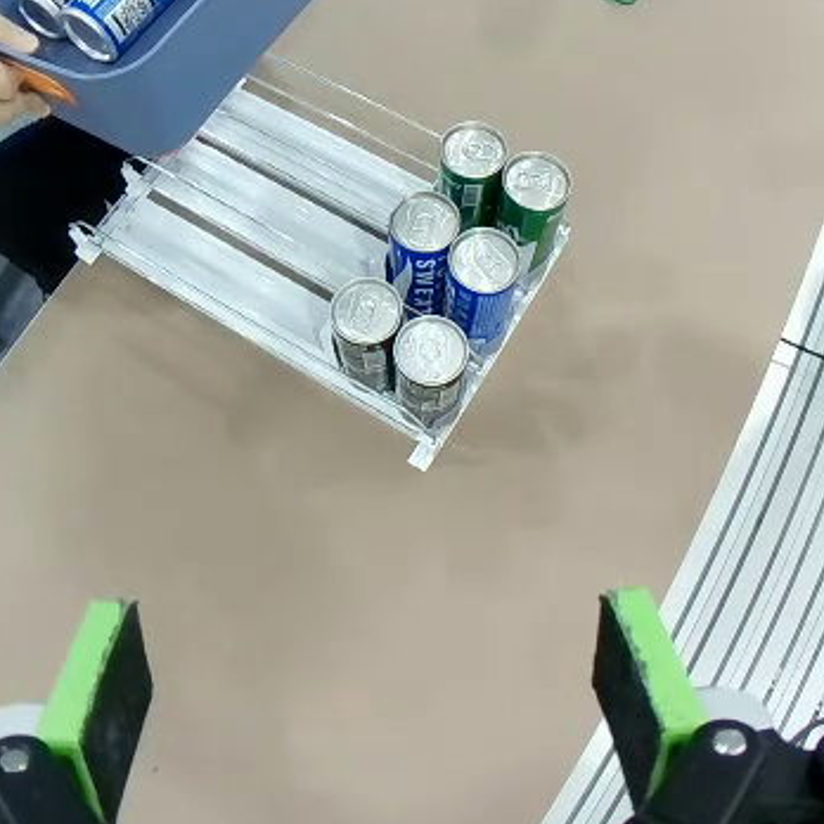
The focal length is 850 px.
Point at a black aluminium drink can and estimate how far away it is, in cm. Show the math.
Location: (365, 304)
Edge pixels: (332, 333), (394, 333)
Size in the image = 394 - 332 = 62 px
Real size ≈ 4.3 cm
Depth = focal length * real size / size in the image = 850 * 4.3 / 62 = 59.0 cm
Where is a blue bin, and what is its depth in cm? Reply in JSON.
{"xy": [98, 95], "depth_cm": 48.4}
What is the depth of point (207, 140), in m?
0.801
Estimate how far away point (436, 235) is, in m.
0.601
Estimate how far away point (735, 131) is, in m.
0.799
